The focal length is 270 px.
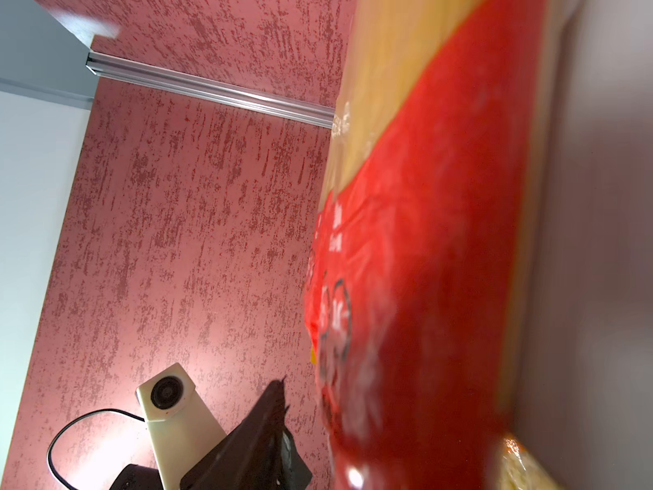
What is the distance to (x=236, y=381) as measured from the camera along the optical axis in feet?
2.10

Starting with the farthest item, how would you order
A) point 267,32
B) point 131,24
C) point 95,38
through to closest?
point 95,38, point 131,24, point 267,32

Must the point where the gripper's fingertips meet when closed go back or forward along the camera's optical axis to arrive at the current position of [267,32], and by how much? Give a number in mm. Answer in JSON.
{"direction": "forward", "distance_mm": 358}

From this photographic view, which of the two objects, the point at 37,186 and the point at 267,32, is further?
the point at 37,186

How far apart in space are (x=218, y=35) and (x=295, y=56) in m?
0.14

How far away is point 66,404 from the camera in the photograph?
24.49 inches

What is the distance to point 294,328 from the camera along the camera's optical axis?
65.3cm

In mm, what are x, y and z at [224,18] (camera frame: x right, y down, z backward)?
(-165, -345, -446)

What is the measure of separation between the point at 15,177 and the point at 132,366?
0.48 m

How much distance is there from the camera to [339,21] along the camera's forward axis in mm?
404

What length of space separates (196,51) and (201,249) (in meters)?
0.38

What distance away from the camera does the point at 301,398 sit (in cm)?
64.6

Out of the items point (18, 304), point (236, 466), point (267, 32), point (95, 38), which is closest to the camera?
point (236, 466)

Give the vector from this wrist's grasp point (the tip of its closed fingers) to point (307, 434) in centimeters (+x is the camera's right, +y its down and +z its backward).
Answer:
(-4.5, 35.8, -54.8)

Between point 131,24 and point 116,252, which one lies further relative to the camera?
point 116,252

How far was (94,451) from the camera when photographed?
62.1cm

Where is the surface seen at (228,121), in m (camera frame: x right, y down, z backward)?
(-0.234, -0.279, -0.666)

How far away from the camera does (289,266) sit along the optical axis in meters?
0.66

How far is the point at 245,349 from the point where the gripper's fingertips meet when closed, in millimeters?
606

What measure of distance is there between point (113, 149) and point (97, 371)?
46.5cm

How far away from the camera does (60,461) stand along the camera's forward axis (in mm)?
617

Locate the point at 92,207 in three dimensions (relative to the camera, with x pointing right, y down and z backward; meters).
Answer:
(-0.525, -0.081, -0.642)

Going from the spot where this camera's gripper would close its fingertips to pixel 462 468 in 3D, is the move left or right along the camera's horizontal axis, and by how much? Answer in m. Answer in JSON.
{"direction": "right", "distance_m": 0.023}

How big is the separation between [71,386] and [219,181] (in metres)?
0.52

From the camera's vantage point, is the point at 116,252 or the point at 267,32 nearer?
the point at 267,32

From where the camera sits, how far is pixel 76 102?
658 millimetres

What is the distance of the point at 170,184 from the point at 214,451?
58.2 cm
